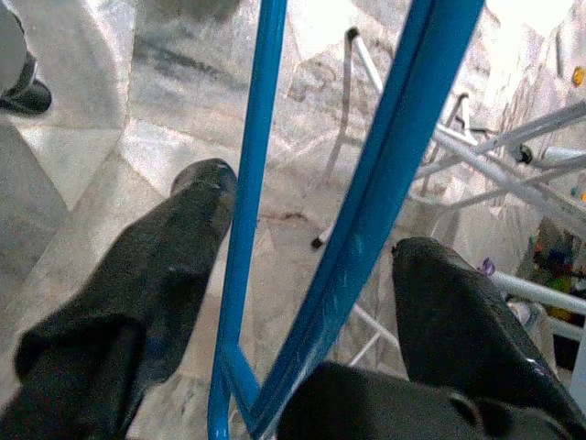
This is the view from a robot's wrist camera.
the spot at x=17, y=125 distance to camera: 64.6 cm
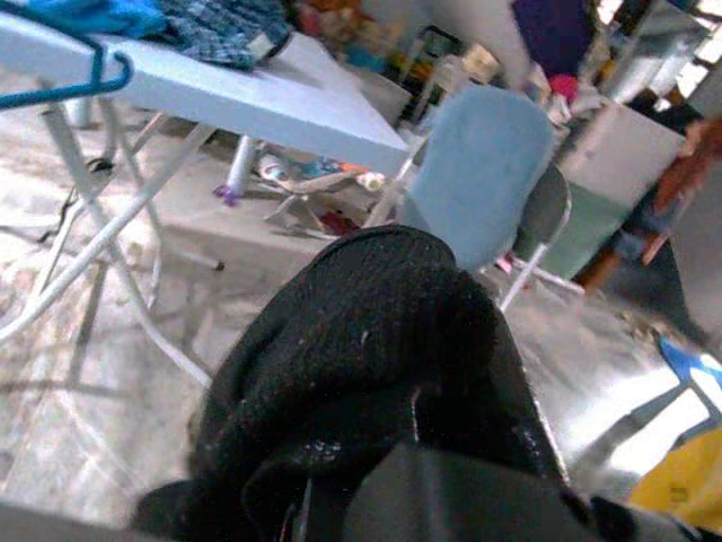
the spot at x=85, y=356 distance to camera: 100.5 cm
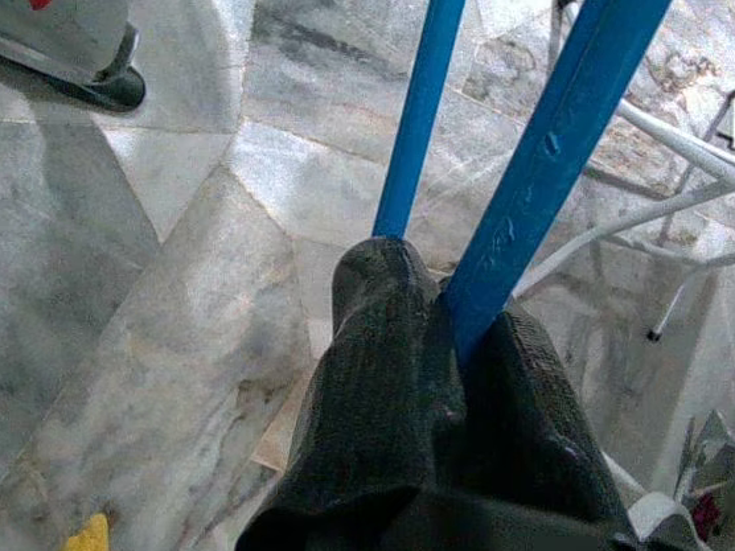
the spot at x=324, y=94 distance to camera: 80.2 cm
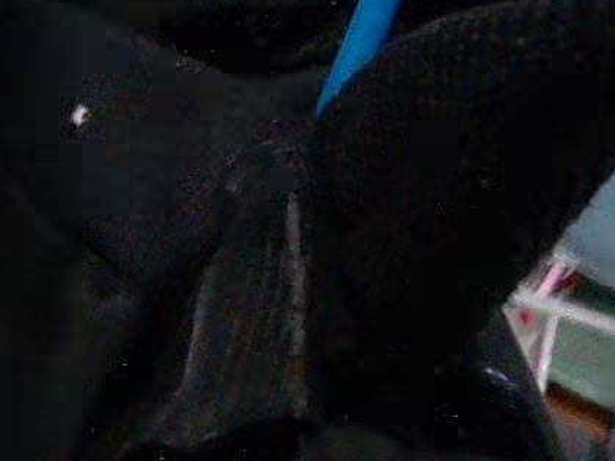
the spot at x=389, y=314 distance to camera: 5.8 cm
